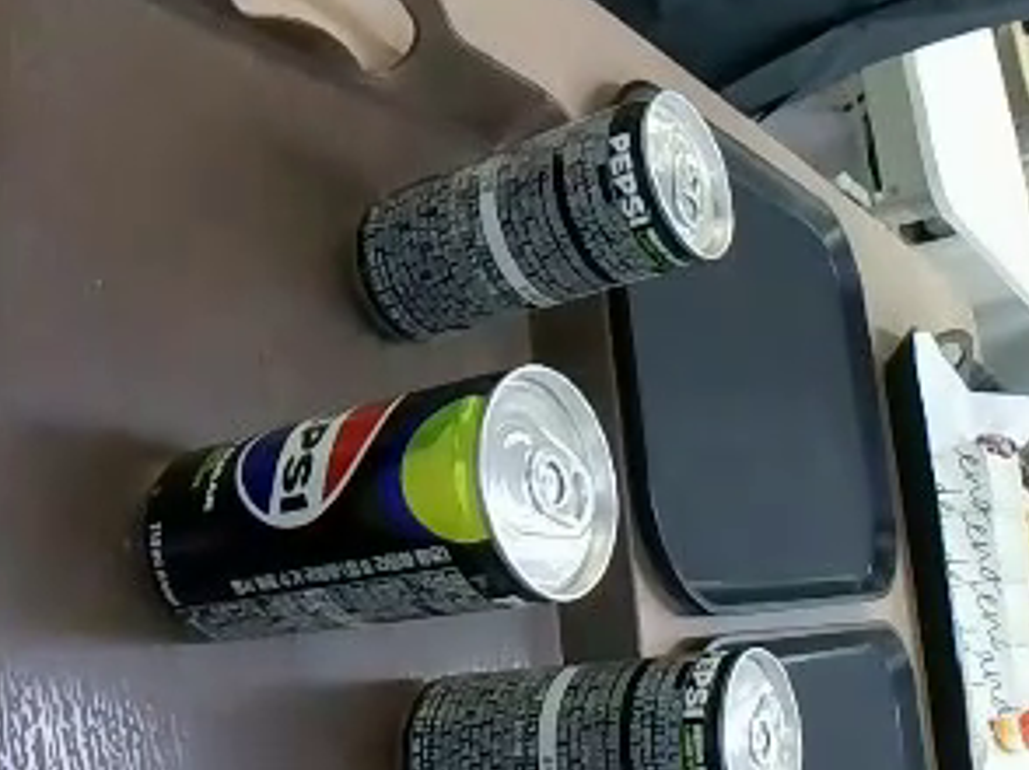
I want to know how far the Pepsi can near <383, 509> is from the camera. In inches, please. approx. 10.3 in
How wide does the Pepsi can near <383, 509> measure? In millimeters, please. approx. 48 mm
